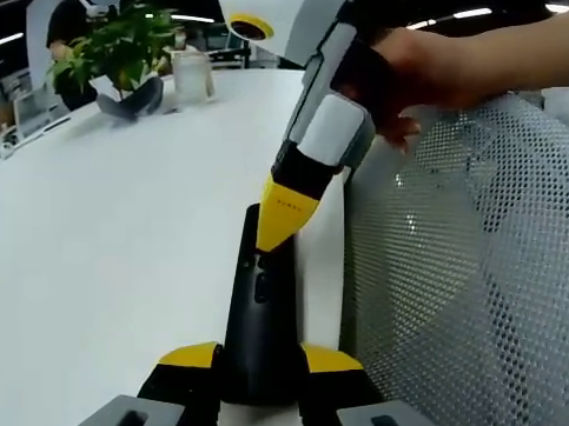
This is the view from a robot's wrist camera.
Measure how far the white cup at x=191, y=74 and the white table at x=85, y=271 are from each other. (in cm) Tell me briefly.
Approximately 50.3 cm.
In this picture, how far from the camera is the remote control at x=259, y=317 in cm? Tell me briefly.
About 12.2 cm.
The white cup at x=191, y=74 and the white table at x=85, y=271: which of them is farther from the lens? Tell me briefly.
The farther one is the white cup.
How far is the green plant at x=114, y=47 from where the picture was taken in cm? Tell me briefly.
About 37.8 cm.
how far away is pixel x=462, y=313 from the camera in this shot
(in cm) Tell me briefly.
Roughly 9.4 cm.
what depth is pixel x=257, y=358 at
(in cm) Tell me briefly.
Roughly 9.8 cm from the viewpoint.
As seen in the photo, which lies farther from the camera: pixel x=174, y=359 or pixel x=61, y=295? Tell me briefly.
I think pixel x=61, y=295.
